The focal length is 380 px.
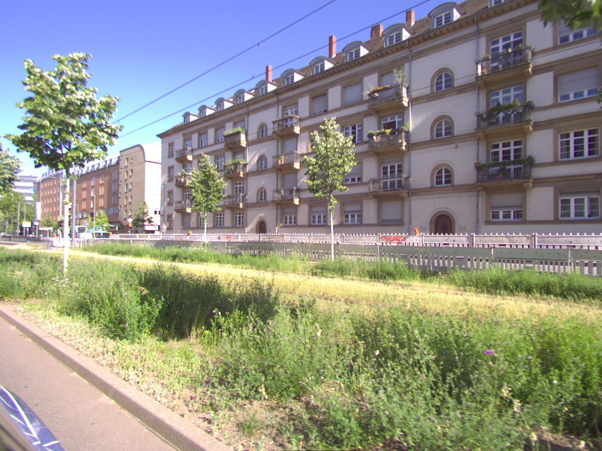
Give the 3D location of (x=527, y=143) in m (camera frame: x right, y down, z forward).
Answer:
(13.06, -4.58, 21.03)

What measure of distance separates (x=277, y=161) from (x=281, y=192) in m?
2.87

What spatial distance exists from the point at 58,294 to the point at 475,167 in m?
21.7

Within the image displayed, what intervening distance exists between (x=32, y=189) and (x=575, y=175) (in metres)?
44.2

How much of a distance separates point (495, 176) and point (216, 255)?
1757 centimetres

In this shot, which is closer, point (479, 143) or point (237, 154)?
point (479, 143)

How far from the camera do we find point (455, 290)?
33.3ft

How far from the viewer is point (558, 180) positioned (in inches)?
782

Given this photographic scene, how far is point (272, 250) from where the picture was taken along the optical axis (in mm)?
19707

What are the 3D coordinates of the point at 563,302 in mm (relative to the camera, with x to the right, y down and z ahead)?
(6032, 1715, 8359)

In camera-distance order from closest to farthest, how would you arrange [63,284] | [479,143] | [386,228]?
[63,284]
[479,143]
[386,228]

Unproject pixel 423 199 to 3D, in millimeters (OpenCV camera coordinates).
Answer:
(8464, -1743, 25445)

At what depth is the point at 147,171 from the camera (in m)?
75.8

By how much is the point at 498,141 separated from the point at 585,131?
4.31 meters

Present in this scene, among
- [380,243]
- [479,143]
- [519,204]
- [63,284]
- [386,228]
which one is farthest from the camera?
[386,228]

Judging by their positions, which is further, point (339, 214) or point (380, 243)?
point (339, 214)

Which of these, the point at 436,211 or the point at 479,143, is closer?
the point at 479,143

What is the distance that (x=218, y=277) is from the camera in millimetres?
13519

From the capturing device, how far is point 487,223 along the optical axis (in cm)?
2244

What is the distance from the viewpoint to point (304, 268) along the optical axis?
1455 centimetres

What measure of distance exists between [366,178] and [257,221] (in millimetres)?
13514

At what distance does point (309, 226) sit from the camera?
33013 millimetres

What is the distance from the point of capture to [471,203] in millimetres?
23157
